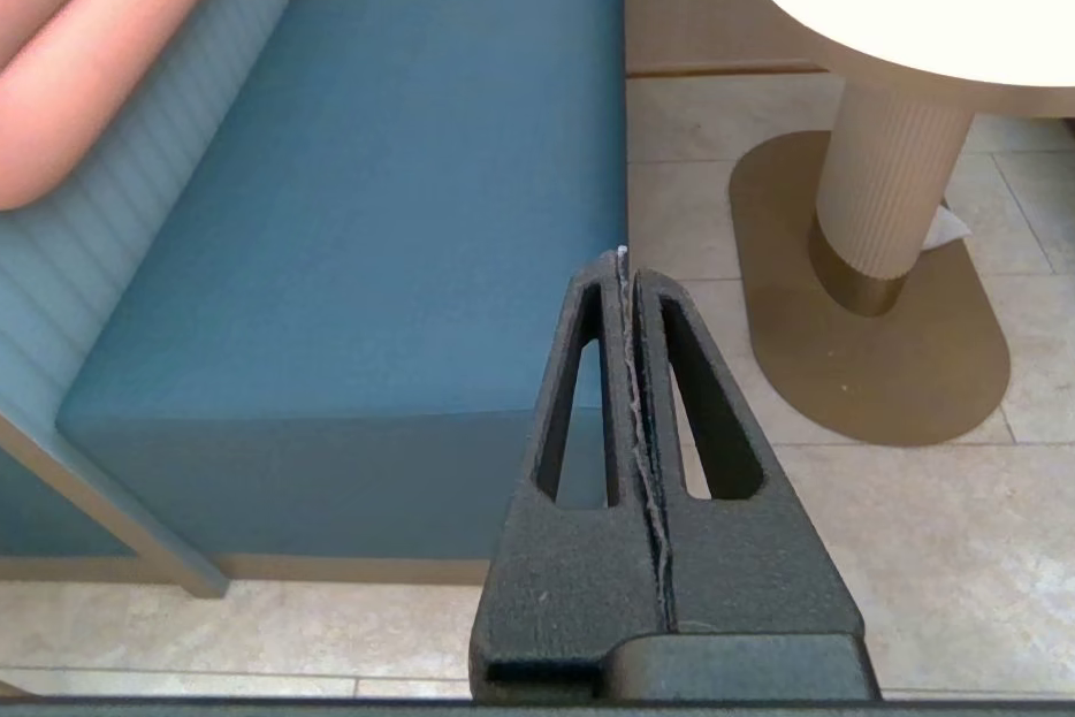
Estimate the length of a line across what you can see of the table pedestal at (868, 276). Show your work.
Physical span ≈ 47.6 cm
Edge pixels: (841, 104), (896, 444)
Span in the image = √((896 − 841)² + (444 − 104)²) = 344 px
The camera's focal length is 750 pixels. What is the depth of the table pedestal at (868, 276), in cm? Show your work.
Distance from the camera = focal length × physical span / span in the image = 750 × 47.6 / 344 = 103.8 cm
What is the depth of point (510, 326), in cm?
66.3
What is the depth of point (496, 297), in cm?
68.5
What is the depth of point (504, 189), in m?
0.780
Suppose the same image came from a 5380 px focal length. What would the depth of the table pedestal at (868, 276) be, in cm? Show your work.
Distance from the camera = focal length × physical span / span in the image = 5380 × 47.6 / 344 = 744.4 cm
